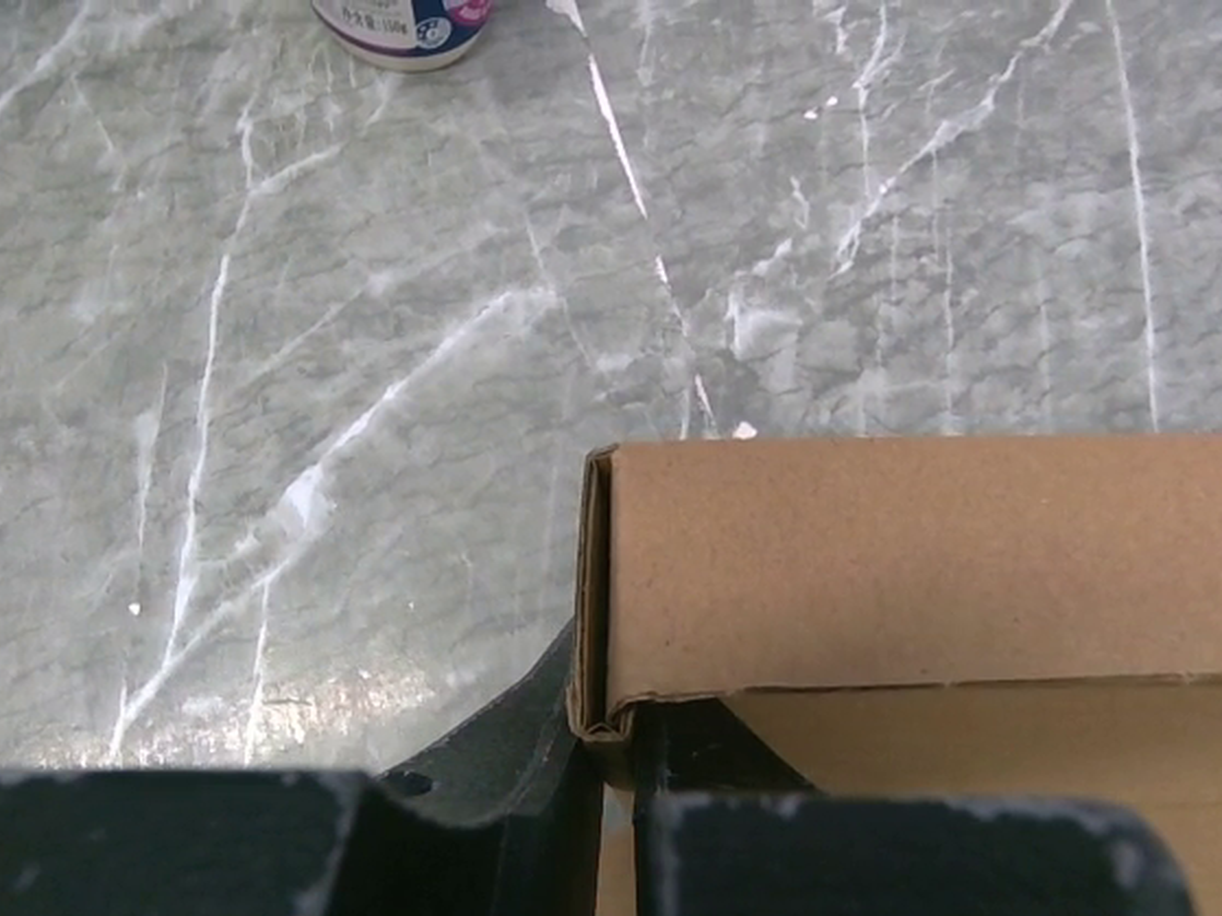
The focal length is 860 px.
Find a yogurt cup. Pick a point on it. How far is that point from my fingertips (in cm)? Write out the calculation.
Where the fingertips would meet: pixel (627, 632), depth ≈ 14.9 cm
Yogurt cup: pixel (394, 33), depth ≈ 24.3 cm
Forward = object depth - fingertip depth = 24.3 - 14.9 = 9.4 cm
Right of the fingertips ≈ -7.1 cm
Down from the fingertips ≈ -16.0 cm
Total distance = sqrt(forward^2 + right^2 + down^2) = sqrt(9.4^2 + (-7.1)^2 + (-16.0)^2) = 19.9 cm
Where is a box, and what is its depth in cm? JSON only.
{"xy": [1089, 617], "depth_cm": 9.7}
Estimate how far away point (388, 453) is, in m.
0.228
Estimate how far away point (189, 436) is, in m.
0.219
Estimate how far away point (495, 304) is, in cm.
24.6
